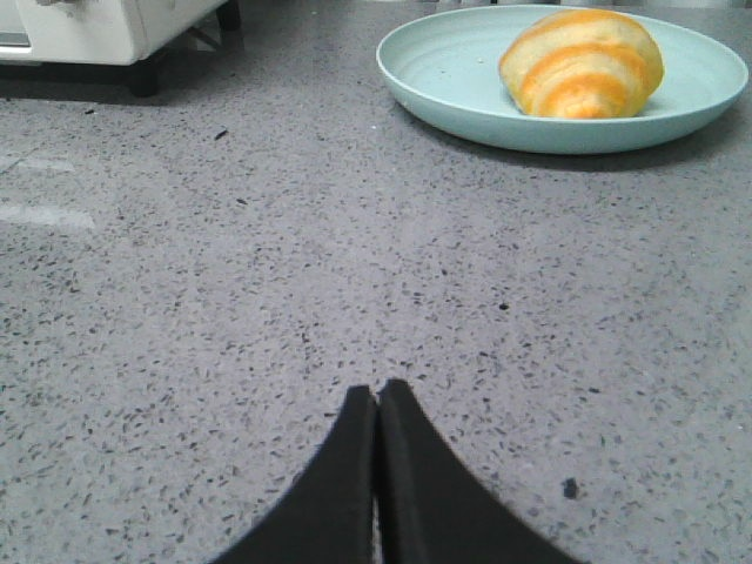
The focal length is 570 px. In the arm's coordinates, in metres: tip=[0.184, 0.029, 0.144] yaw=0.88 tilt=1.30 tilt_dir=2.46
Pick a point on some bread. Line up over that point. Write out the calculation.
Bread: pixel (582, 61)
Where the gripper would land: (389, 530)
Gap right in the image ≈ 0.102 m
Gap up in the image ≈ 0.212 m
Image right, in the arm's axes = (cos(yaw), sin(yaw)) = (cos(0.88), sin(0.88)) = (0.637, 0.771)
Image up, in the arm's axes = (-sin(yaw), cos(yaw)) = (-0.771, 0.637)
Move = gap right * image right + gap up * image up = 0.102 * (0.637, 0.771) + 0.212 * (-0.771, 0.637) = (-0.098, 0.214) m
New position = tip + move = (0.184, 0.029) + (-0.098, 0.214) = (0.086, 0.243) m
Distance to move = sqrt((-0.098)^2 + 0.214^2) = 0.235 m
Lined up to begin with (within 0.02 m)? 0.235 >= 0.02, so no
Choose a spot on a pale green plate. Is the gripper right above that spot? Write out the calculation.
Pale green plate: pixel (457, 65)
Where the gripper would land: (389, 530)
Gap right in the image ≈ 0.056 m
Gap up in the image ≈ 0.317 m
Image right, in the arm's axes = (cos(yaw), sin(yaw)) = (cos(0.88), sin(0.88)) = (0.637, 0.771)
Image up, in the arm's axes = (-sin(yaw), cos(yaw)) = (-0.771, 0.637)
Move = gap right * image right + gap up * image up = 0.056 * (0.637, 0.771) + 0.317 * (-0.771, 0.637) = (-0.209, 0.245) m
New position = tip + move = (0.184, 0.029) + (-0.209, 0.245) = (-0.025, 0.274) m
Distance to move = sqrt((-0.209)^2 + 0.245^2) = 0.322 m
Lined up (within 0.02 m)? 0.322 >= 0.02, so no
